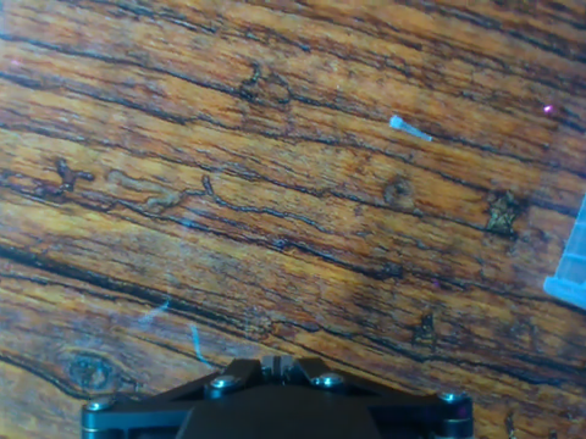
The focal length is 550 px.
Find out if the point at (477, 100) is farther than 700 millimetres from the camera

No.

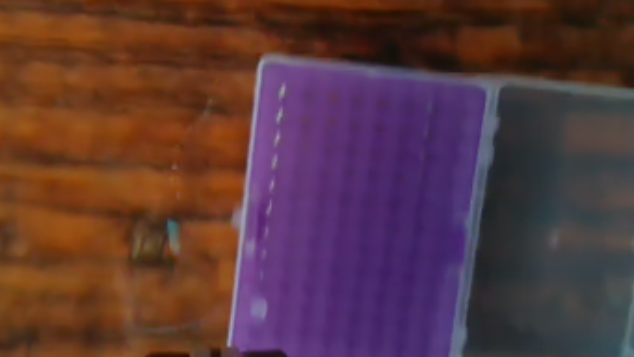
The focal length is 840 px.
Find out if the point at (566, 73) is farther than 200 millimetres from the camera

Yes.

